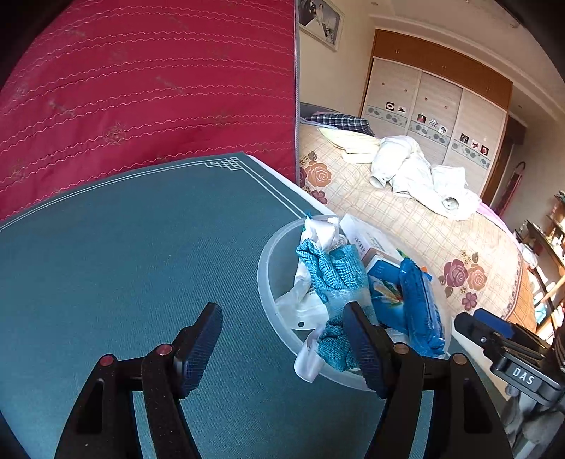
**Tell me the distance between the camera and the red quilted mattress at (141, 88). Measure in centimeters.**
35.4 cm.

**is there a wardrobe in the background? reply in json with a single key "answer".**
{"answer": "yes"}

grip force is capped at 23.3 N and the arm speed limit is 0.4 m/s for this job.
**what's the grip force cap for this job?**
23.3 N

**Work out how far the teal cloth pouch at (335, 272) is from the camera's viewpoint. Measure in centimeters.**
15.5 cm.

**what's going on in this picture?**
a gripper's black fingers reach over a teal surface toward a clear round bowl filled with cloth and packets, with a floral-patterned bed and a pale wardrobe in the background.

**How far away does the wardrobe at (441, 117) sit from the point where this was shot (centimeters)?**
213.1 cm.

